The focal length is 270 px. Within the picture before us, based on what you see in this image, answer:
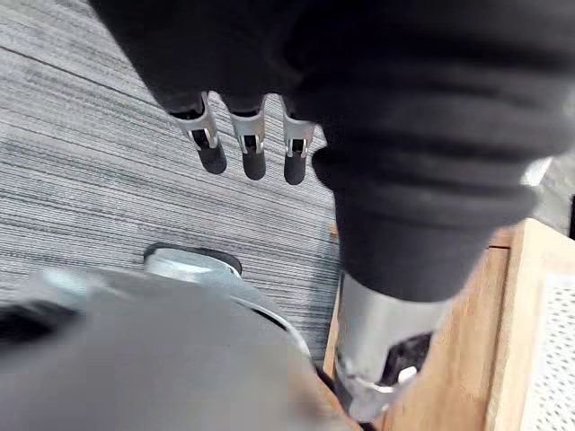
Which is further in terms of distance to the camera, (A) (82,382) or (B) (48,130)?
(B) (48,130)

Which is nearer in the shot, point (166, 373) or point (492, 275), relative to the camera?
point (166, 373)

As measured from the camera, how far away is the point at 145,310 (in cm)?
15.8

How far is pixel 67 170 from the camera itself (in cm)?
46.3

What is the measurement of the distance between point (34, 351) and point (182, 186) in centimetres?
47.0

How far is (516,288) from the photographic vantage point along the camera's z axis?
0.34 meters

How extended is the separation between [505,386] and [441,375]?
0.08 metres

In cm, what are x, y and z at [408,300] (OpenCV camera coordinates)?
(2.8, 1.8, 6.6)

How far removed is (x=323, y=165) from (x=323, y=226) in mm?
657

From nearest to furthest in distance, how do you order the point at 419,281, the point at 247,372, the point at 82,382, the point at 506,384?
the point at 419,281
the point at 82,382
the point at 247,372
the point at 506,384

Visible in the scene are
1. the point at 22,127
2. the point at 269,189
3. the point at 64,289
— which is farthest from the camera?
the point at 269,189

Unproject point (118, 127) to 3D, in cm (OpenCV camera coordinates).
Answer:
(-31.9, -17.4, 49.1)

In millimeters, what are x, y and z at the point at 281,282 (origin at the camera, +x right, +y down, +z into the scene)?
(-32, 144, 667)

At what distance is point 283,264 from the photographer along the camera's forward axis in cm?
66.6

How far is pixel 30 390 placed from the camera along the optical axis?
95 millimetres

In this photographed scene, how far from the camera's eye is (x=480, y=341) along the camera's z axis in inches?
14.33

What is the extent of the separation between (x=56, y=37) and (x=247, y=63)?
23.56 inches

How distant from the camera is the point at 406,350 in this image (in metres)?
0.08

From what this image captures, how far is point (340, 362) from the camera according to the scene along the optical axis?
3.52 inches

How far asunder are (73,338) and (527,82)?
6.91 inches

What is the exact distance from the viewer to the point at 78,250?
1.563 ft

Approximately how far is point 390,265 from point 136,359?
12.3cm
